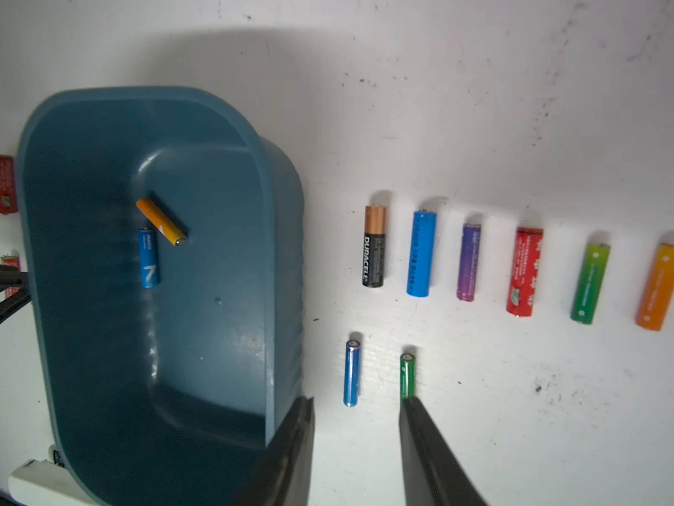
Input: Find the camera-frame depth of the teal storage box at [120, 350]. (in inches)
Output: About 9.2 in
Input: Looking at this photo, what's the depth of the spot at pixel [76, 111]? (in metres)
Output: About 0.166 m
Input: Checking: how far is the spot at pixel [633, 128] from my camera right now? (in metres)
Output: About 0.140 m
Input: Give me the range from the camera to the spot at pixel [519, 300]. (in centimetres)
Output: About 15.6 cm
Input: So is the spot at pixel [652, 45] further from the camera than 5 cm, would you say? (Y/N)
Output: Y
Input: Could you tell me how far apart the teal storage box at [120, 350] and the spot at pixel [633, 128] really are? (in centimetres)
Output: About 36.4 cm
